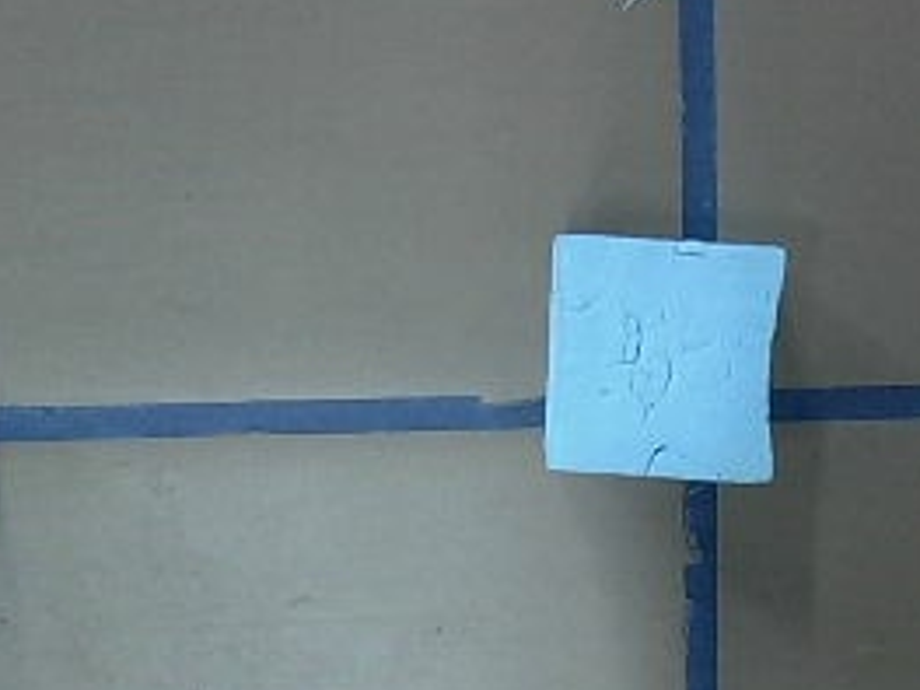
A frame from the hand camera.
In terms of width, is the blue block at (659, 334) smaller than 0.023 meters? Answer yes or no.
no
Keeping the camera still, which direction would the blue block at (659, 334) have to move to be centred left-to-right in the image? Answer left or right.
left
